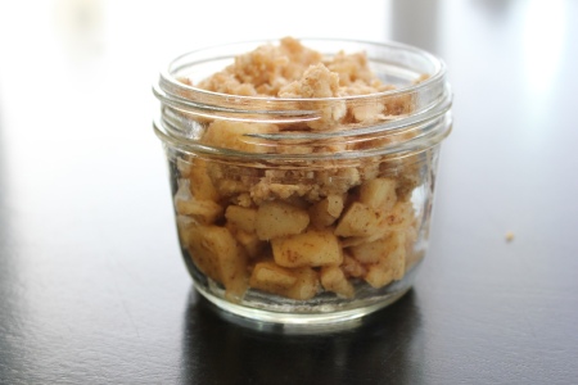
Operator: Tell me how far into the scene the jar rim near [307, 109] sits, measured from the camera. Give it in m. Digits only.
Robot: 0.445
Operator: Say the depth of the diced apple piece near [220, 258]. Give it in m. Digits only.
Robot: 0.464
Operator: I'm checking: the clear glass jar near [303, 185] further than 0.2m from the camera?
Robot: Yes
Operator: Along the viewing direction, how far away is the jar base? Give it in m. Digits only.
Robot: 0.468
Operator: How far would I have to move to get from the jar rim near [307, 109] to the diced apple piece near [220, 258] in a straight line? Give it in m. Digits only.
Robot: 0.054
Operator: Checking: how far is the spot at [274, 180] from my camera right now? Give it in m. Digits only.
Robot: 0.449
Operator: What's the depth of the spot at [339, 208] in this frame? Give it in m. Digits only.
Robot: 0.447
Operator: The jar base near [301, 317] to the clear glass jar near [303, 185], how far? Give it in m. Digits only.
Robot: 0.045
